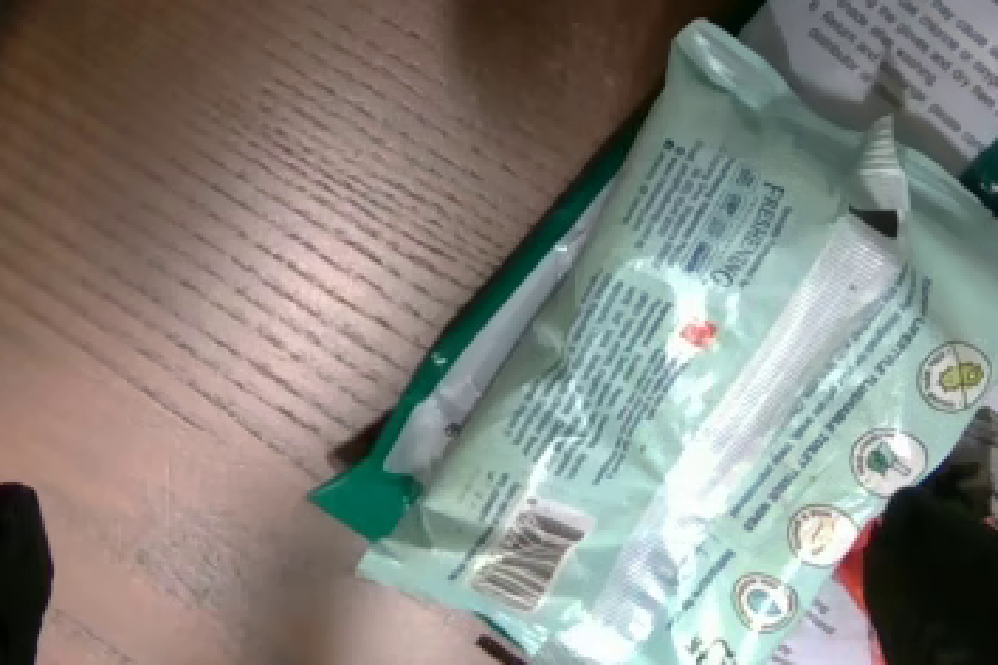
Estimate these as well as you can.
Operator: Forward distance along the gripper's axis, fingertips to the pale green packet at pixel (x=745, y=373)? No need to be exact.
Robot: Approx. 7 centimetres
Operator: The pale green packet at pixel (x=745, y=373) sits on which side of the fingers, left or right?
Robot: Right
